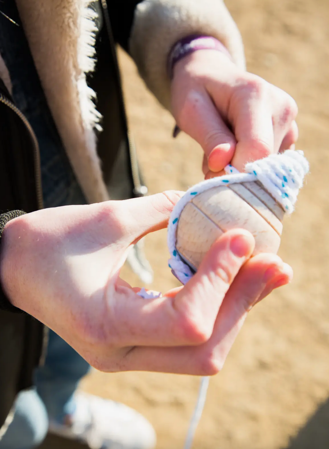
Find the depth of the wooden spin top @ column 227, row 218. Reply in plain English. -> Its depth is about 29.6 centimetres.
What's the camera depth reading for the purple wristband @ column 192, row 47? Reply in plain English. -> Depth: 40.5 centimetres.
is the spot at pixel column 237, row 180 behind the spot at pixel column 265, row 102 depth-wise -> no
Order the spot at pixel column 62, row 283 and the spot at pixel column 49, row 37 by distance to the camera: which is closest? Reply in plain English. -> Pretty sure it's the spot at pixel column 62, row 283.
